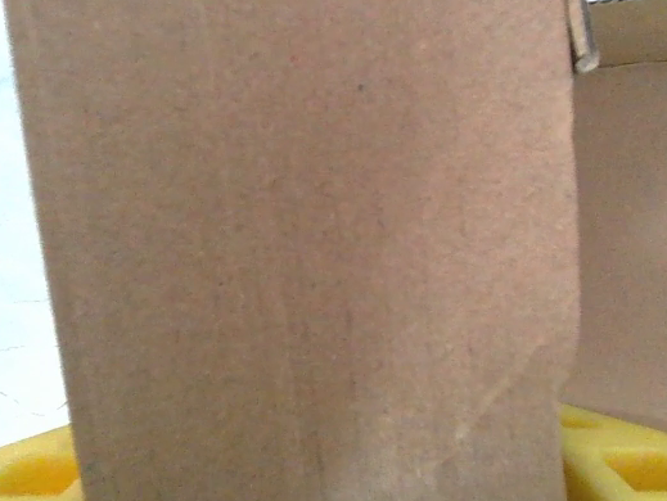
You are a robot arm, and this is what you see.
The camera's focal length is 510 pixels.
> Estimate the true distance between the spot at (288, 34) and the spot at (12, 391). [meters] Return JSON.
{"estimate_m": 0.198}
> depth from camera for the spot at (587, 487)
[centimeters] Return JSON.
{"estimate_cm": 6.2}
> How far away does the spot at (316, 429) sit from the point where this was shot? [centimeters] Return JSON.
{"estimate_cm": 5.4}
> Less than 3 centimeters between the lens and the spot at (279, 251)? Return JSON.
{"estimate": false}
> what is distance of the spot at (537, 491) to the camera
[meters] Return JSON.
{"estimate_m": 0.059}
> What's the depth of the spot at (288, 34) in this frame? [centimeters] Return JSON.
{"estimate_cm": 5.0}
